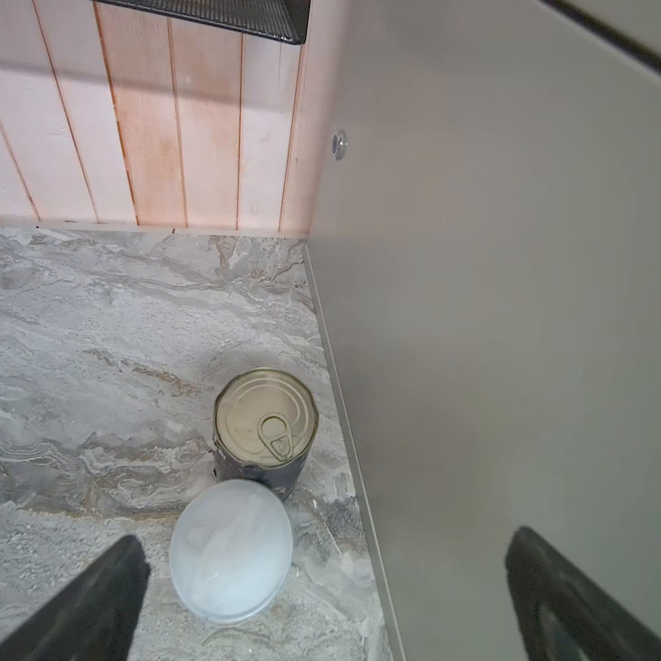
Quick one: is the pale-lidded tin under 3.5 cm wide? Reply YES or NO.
NO.
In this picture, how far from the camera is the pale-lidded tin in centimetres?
26.7 cm.
